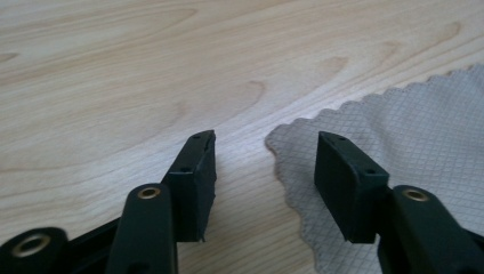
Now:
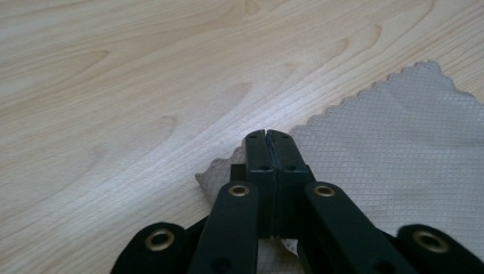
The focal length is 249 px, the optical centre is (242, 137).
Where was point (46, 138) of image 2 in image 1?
[130, 88]
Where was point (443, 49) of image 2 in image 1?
out of view
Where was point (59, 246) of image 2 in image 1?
hidden
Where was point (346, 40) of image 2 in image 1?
[458, 24]
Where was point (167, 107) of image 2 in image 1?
[255, 72]
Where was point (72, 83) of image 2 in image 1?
[159, 37]
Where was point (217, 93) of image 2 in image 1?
[309, 64]
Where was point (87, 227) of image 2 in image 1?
hidden
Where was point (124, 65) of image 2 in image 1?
[212, 25]
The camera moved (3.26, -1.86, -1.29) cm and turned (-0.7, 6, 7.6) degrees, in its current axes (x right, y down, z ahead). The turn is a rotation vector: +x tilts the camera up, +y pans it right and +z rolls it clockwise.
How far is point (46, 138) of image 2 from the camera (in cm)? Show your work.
Match in image 1: (130, 88)
Lens distortion: small
With the camera's turn undone = (130, 88) rotated by (0.7, -6, -7.6) degrees = (91, 100)
Parallax in x = 91 - 46 = 45 px
Pixels from centre = 91 - 242 = -151 px
Depth = (focal length * move right - pixels from centre * move ahead) / parallax = (249 * 3.26 - (-151) * (-1.29)) / 45 = (811.74 - 194.79) / 45 = 616.95 / 45 = 13.7 cm
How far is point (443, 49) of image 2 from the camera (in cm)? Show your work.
Match in image 1: out of view, so can't triangulate
Depth by eye ≈ 18.5 cm
